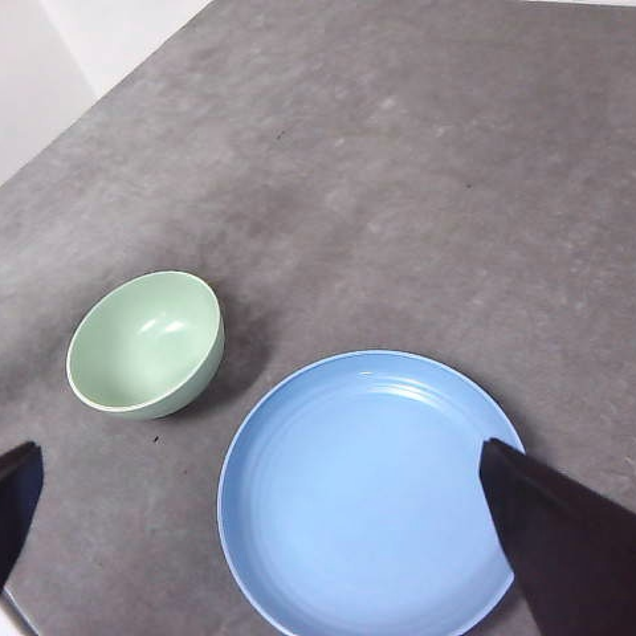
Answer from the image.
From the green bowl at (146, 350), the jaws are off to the right as seen in the photo.
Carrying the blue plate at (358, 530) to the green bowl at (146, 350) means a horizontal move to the left in the frame.
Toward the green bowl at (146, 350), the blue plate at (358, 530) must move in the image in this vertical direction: up.
